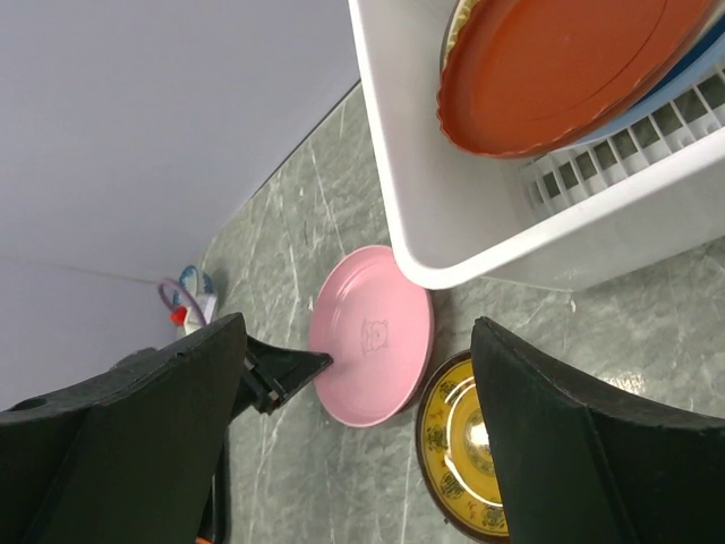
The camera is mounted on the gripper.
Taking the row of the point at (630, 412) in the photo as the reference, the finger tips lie above it.
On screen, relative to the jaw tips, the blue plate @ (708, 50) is higher.
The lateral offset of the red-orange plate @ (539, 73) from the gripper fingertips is 11 centimetres right.
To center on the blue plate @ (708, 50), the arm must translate right.
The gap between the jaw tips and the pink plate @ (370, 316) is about 37 centimetres.
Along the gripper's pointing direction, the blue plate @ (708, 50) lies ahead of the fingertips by 15 centimetres.
